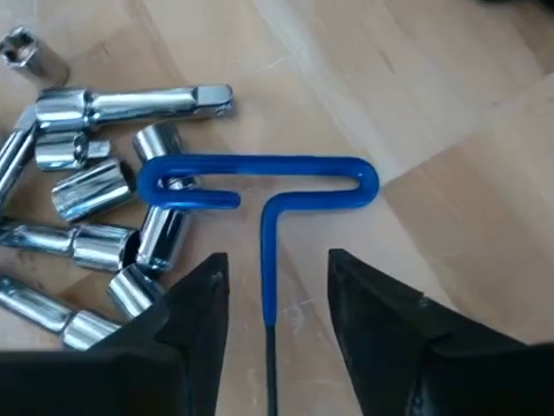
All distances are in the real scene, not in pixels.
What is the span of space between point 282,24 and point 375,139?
0.06 m

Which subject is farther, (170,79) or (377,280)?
(170,79)

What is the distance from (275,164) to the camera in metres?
0.12

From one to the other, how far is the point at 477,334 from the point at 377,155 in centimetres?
8.1

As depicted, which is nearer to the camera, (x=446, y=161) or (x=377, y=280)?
(x=377, y=280)

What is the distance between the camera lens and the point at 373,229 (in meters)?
0.13

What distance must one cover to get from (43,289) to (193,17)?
12.0 centimetres

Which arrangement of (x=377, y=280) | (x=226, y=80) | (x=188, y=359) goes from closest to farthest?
(x=188, y=359), (x=377, y=280), (x=226, y=80)

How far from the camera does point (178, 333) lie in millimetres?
61

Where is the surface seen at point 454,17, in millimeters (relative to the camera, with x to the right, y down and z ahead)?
(64, -70, 143)

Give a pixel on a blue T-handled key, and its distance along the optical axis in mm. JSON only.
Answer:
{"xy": [263, 165], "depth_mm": 120}

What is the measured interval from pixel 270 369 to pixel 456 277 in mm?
68

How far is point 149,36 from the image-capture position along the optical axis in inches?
5.73

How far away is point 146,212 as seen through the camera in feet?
0.44

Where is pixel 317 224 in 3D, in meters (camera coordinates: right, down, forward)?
(0.014, 0.006, 0.133)

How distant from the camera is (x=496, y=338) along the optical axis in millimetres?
65

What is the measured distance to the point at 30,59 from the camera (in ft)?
0.41

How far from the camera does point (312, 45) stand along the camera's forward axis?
0.469ft
